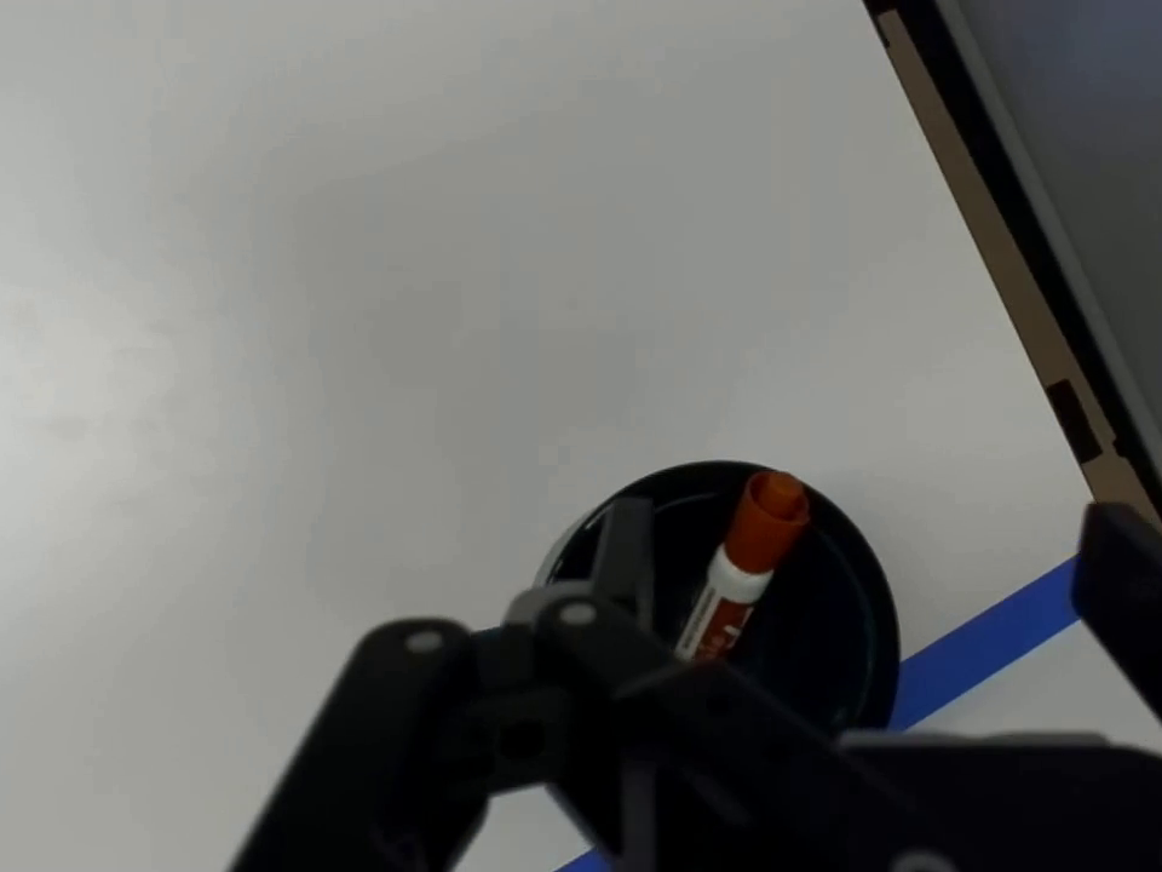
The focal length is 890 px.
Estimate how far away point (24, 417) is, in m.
0.28
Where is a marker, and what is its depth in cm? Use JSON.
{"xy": [771, 518], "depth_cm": 23.2}
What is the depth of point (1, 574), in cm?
27.8
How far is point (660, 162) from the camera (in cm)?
34.2
